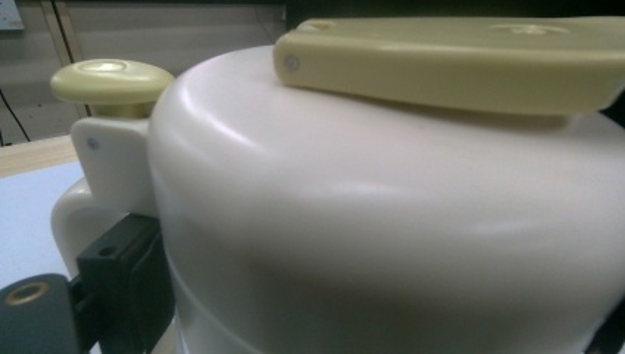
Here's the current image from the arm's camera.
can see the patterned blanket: nope
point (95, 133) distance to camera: 7.5 centimetres
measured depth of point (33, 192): 19.9 centimetres
